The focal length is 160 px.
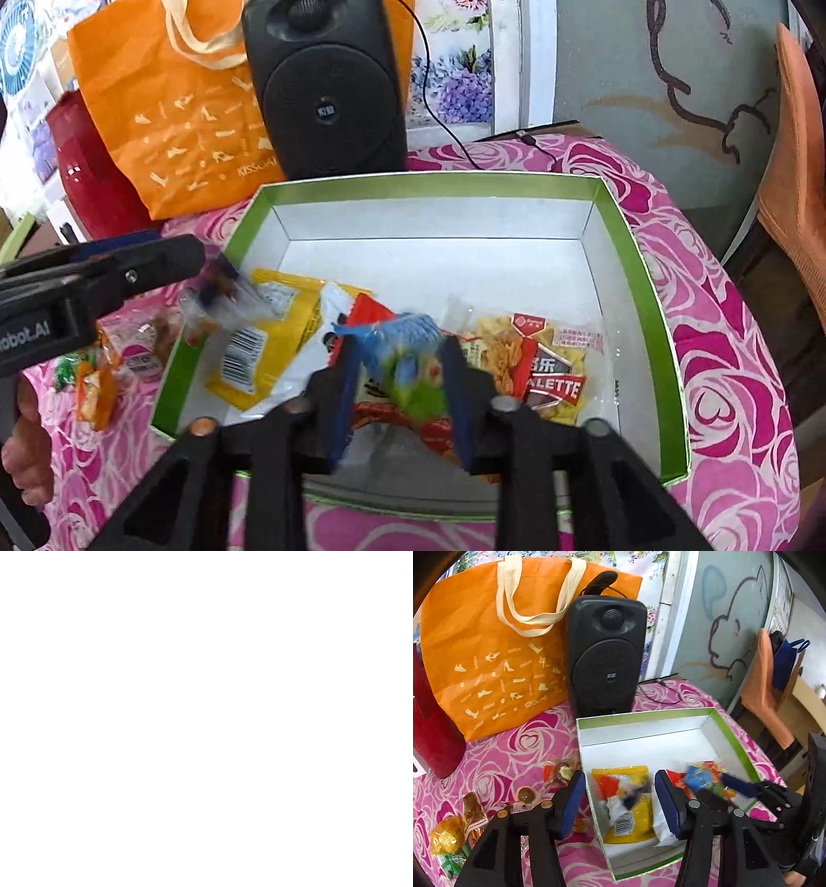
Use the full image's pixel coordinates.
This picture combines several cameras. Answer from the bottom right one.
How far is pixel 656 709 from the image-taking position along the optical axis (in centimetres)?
36.1

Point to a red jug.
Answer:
(428,727)

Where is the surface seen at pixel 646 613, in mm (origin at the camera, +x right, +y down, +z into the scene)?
(39, -176, 185)

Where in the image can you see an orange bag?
(490,654)

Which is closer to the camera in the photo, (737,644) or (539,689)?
(539,689)

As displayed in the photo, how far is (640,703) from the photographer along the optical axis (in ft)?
1.20

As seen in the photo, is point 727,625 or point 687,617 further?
point 727,625

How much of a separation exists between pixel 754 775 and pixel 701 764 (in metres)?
0.11

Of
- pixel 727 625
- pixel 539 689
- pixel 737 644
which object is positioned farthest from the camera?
pixel 737 644

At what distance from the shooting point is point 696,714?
29.3 cm

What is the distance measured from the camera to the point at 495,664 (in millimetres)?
184

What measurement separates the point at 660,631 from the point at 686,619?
10.4 centimetres

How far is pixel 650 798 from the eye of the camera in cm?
18.7

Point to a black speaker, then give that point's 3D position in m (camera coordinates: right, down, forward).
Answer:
(606,654), at (-0.019, -0.109, 0.203)

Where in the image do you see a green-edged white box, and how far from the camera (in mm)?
[733,737], 251 mm

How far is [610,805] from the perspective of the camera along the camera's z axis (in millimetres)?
174

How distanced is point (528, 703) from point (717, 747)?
1.306 ft

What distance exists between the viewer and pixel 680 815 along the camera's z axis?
0.223 feet

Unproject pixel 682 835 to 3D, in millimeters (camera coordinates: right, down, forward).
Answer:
(30, 50, 62)

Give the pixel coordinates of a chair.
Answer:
(766, 690)

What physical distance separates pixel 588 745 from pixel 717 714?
0.865ft

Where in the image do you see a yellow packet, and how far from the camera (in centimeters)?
(634,824), 16.7 centimeters

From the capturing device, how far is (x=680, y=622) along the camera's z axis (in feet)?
1.09
